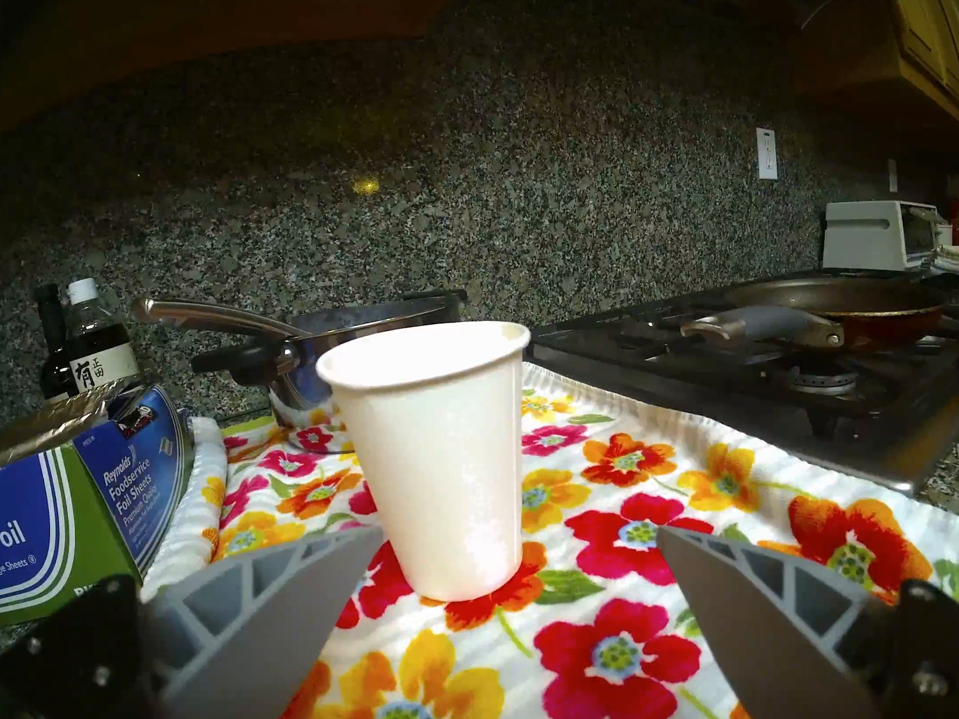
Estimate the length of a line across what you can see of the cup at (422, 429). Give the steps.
Real size ≈ 12.3 cm
Edge pixels: (422, 326), (422, 596)
Size in pixels = 596 - 326 = 270 px
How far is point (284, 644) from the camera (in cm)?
7.6
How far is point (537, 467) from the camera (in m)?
0.288
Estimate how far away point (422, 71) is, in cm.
52.7
